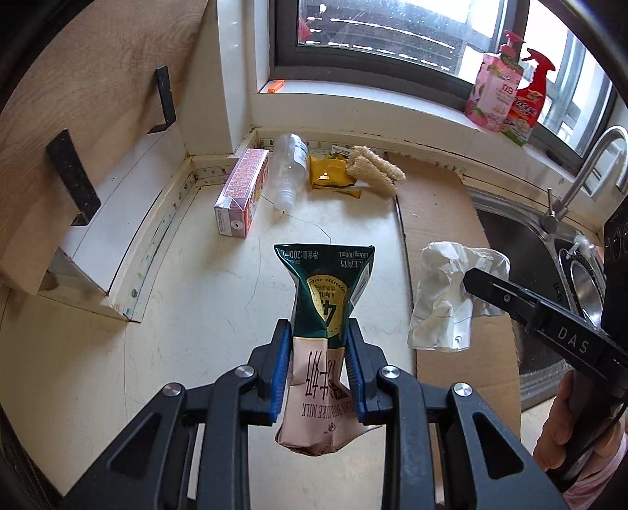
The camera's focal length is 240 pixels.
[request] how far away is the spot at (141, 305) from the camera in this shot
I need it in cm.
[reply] That's 24.1 centimeters.
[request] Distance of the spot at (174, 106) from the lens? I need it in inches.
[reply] It's 9.6 inches away.
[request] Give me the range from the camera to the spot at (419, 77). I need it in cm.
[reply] The depth is 39.2 centimeters.
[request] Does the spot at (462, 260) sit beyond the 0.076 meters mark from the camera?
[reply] yep
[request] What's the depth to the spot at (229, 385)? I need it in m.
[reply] The spot at (229, 385) sits about 0.072 meters away.
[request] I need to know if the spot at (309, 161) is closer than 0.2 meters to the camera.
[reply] nope
